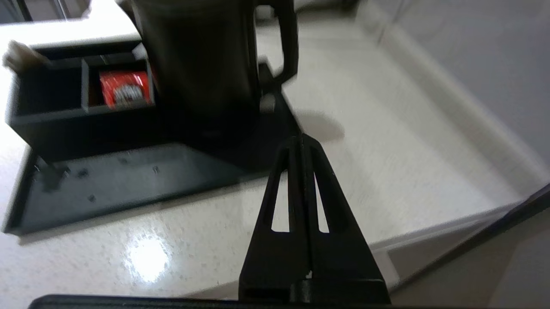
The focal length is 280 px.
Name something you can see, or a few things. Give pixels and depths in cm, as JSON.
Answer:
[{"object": "kettle", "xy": [202, 64], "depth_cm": 28.2}]

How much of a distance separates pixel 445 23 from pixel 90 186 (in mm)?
567

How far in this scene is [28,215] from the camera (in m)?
0.302

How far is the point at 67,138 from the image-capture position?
0.343m

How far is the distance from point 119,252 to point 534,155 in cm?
50.5

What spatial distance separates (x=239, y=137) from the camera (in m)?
0.385

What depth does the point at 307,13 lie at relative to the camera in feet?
2.105

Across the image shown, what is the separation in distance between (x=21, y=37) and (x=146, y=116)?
38.9 centimetres

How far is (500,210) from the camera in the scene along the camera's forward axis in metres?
0.354

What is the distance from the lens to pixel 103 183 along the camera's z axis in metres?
0.333

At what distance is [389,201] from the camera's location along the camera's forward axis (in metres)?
0.353

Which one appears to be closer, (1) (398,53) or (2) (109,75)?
(2) (109,75)

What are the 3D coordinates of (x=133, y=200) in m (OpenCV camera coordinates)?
(-0.165, 0.053, 0.322)

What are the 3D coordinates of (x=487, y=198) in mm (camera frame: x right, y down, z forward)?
(278, 57, 364)

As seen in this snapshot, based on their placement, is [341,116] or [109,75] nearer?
[109,75]

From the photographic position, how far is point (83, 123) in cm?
33.4

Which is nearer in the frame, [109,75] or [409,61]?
[109,75]

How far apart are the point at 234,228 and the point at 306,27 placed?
1.571ft
